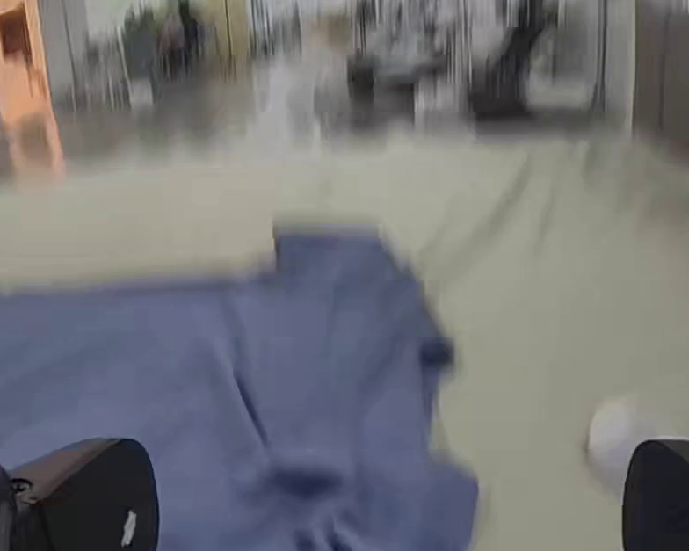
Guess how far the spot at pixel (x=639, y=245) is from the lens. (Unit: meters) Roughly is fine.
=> 0.66 meters.
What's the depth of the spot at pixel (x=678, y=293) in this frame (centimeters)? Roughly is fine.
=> 54 centimeters.
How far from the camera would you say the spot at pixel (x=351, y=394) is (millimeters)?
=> 459 millimeters.
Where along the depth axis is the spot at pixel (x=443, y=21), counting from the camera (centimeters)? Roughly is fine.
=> 363 centimeters.
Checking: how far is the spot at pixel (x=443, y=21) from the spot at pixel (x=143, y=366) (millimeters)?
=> 3917 millimeters.
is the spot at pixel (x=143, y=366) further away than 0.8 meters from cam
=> No.
